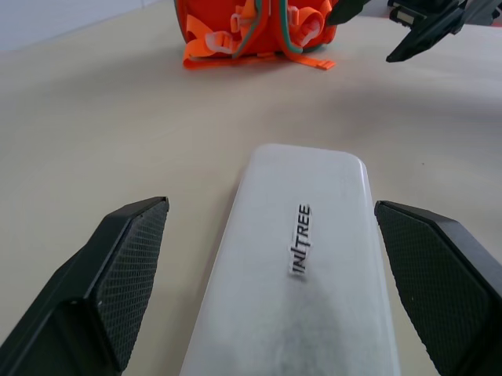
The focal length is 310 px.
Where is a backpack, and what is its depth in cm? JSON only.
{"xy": [248, 30], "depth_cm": 35.4}
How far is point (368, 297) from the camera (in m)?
0.119
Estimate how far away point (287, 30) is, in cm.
35.5
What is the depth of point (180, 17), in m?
0.361
